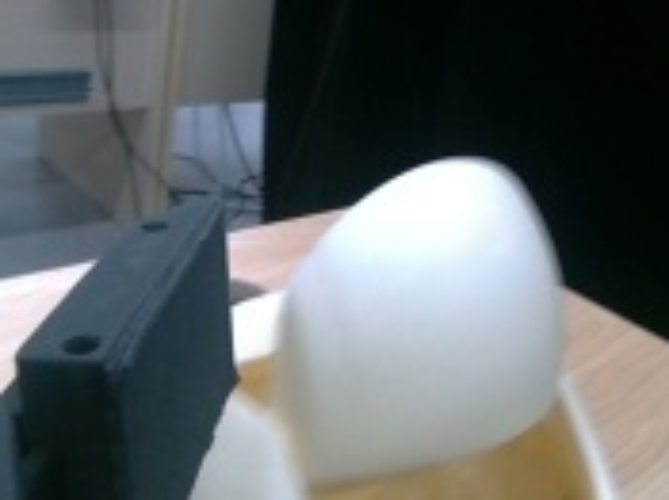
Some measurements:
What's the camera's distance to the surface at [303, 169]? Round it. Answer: 166 cm
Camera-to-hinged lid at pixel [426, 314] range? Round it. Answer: 17 cm
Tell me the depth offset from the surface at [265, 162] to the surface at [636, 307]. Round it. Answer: -34 cm
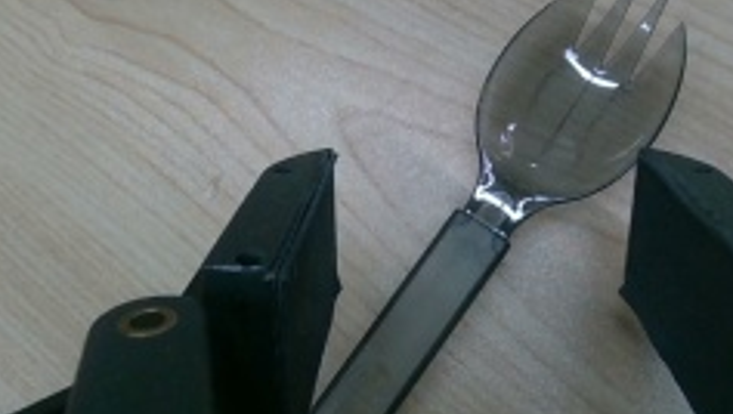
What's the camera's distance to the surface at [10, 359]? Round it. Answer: 13 cm
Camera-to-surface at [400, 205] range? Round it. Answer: 12 cm
